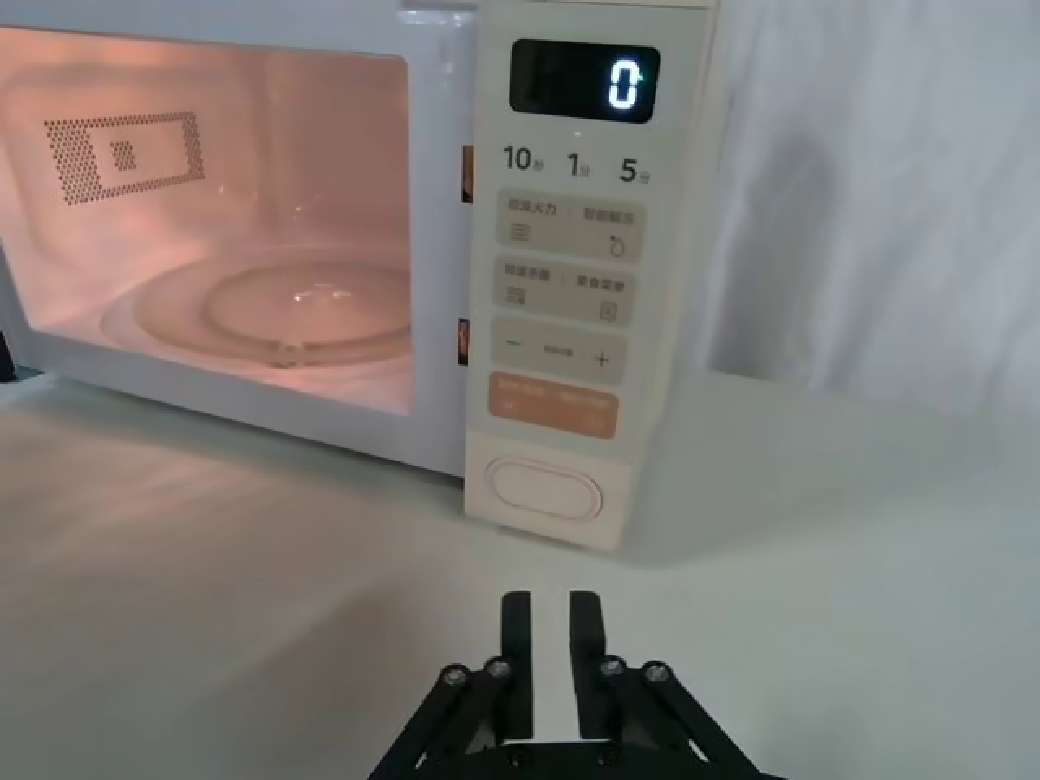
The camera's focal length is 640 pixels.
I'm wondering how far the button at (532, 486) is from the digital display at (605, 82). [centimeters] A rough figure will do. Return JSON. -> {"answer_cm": 18}
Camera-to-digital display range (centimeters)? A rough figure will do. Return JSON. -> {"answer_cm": 22}
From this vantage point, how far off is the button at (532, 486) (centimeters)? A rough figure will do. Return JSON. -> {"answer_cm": 30}
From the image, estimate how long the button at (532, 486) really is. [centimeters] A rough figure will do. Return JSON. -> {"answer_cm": 6}
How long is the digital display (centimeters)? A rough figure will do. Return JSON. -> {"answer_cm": 5}
